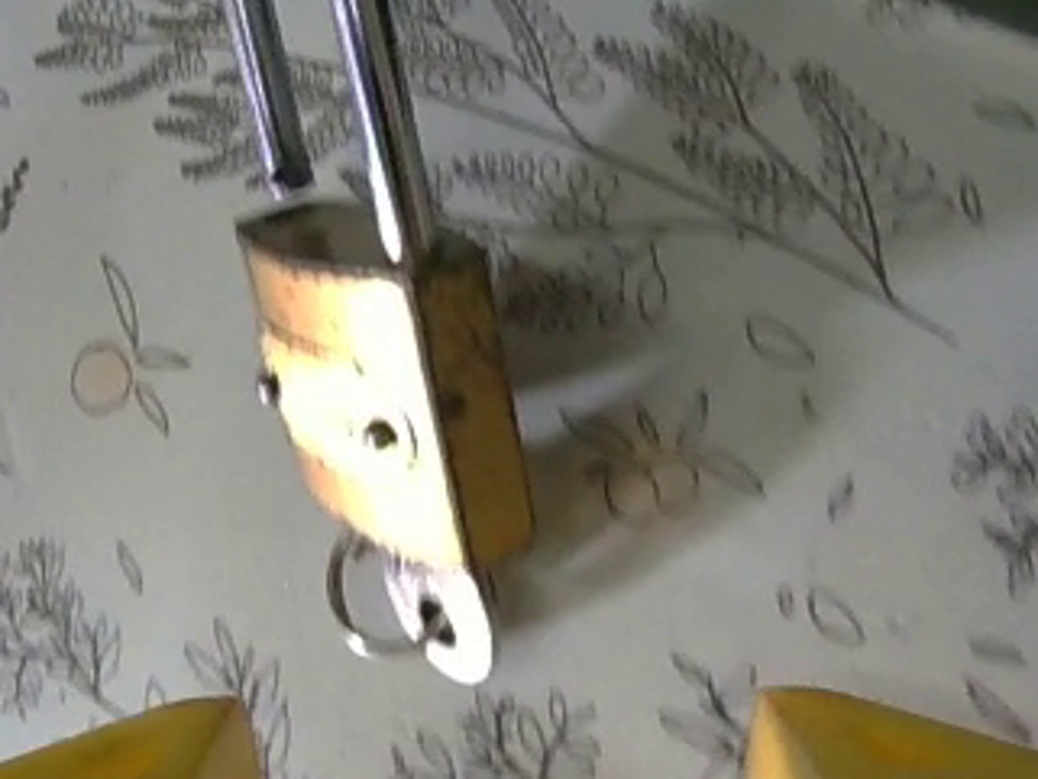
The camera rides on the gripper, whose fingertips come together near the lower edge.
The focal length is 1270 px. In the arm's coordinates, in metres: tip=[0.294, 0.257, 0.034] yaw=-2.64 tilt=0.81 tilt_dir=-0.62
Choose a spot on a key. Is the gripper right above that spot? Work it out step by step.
Key: at (451, 625)
Spot straight below the gripper: (597, 736)
Offset right in the image ≈ -0.013 m
Offset up in the image ≈ 0.009 m
Image right, in the arm's axes = (cos(yaw), sin(yaw)) = (cos(-2.64), sin(-2.64)) = (-0.877, -0.481)
Image up, in the arm's axes = (-sin(yaw), cos(yaw)) = (0.481, -0.877)
Move = offset right * image right + offset up * image up = -0.013 * (-0.877, -0.481) + 0.009 * (0.481, -0.877) = (0.016, -0.002) m
Goal = tip + move = (0.294, 0.257) + (0.016, -0.002) = (0.310, 0.255) m
Distance to move = sqrt(0.016^2 + (-0.002)^2) = 0.016 m
Lined up (within 0.02 m)? 0.016 < 0.02, so yes
